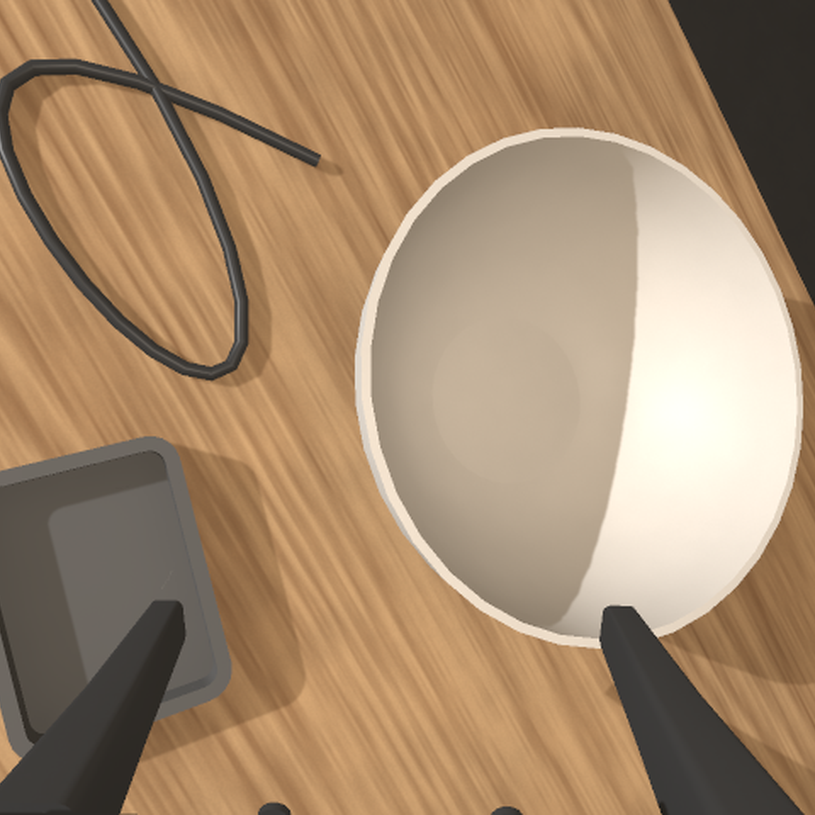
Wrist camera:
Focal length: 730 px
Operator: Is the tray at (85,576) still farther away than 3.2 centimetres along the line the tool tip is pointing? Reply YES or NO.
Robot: YES
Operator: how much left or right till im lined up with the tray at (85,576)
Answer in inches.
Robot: 4.1 inches to the left or so.
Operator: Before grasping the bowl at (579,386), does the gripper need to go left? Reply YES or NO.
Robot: NO
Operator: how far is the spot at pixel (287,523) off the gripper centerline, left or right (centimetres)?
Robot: My estimate is 3.9 centimetres to the left.
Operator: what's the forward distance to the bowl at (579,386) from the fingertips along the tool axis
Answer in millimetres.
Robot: The bowl at (579,386): 157 millimetres.
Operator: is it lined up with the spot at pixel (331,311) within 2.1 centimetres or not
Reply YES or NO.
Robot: NO
